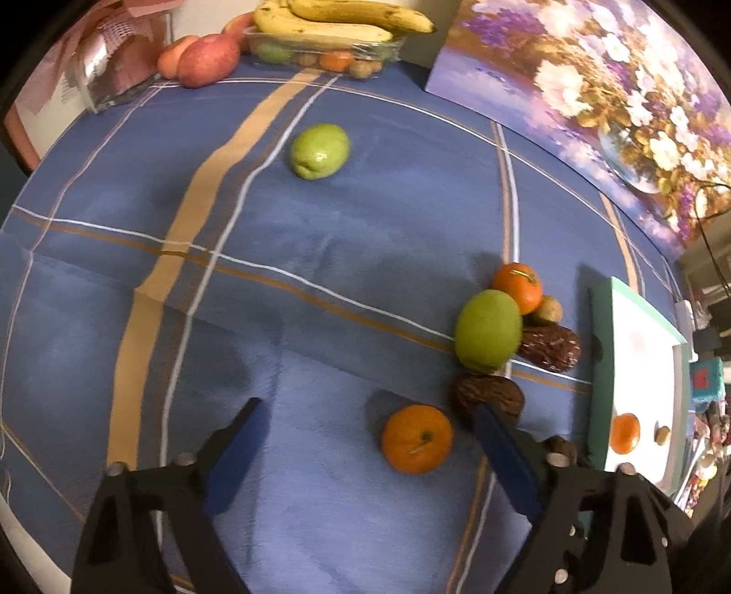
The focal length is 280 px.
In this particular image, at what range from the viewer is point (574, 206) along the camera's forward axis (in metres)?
0.238

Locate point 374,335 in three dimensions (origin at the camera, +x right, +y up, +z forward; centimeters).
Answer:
(0.3, -0.8, 15.5)

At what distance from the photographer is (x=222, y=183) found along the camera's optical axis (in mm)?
160

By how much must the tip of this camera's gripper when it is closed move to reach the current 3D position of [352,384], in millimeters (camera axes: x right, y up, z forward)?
(-9, 2, 15)

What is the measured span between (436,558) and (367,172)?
0.267 meters

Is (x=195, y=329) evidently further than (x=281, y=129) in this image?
No

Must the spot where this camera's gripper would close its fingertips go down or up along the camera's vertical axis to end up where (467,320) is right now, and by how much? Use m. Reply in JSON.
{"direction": "up", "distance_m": 0.036}

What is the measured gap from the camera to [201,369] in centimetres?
13.0

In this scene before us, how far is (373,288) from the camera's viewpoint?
0.532 feet

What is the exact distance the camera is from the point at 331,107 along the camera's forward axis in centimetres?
20.1

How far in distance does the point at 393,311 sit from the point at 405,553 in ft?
0.485

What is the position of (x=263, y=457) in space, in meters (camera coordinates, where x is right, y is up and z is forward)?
(-0.055, -0.071, 0.126)

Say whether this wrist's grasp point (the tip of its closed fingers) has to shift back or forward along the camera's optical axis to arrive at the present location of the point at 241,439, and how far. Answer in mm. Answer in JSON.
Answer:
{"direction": "back", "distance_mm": 47}

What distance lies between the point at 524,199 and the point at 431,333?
170mm

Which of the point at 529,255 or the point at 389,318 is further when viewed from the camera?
the point at 529,255

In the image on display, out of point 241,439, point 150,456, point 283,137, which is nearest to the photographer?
point 241,439

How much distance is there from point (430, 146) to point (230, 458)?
25.7cm

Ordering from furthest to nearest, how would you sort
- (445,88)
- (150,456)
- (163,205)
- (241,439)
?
(445,88)
(163,205)
(150,456)
(241,439)

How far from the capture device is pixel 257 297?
0.147m

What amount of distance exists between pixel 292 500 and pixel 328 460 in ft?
0.103

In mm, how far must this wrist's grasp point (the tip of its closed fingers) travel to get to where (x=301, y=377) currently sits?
37

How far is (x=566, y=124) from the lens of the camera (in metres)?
0.222

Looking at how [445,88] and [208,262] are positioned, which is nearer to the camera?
[208,262]

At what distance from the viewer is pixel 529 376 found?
17.0 cm

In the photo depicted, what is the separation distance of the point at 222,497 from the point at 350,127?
0.840ft

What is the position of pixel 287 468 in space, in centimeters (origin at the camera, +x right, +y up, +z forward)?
(-4.3, -7.6, 12.7)

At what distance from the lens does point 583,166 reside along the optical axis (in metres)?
0.261
